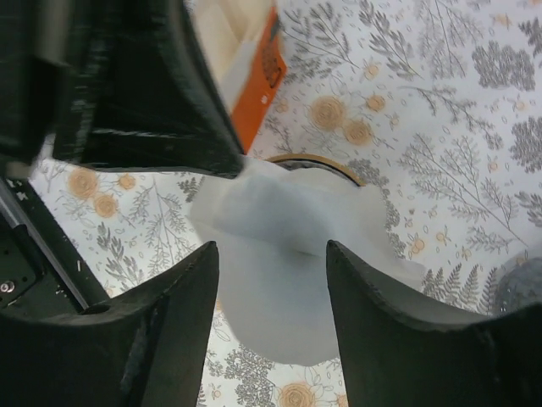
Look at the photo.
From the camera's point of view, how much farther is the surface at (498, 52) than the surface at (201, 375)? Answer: Approx. 25.2 cm
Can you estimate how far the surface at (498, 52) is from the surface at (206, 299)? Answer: Approx. 42.1 cm
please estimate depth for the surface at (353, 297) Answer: Approx. 9.4 cm
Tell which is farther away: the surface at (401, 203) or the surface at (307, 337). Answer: The surface at (401, 203)
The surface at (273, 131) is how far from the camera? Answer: Approx. 38.3 cm
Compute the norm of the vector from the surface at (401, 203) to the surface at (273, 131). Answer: Approx. 16.6 cm
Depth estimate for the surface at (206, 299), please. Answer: Approx. 11.7 cm
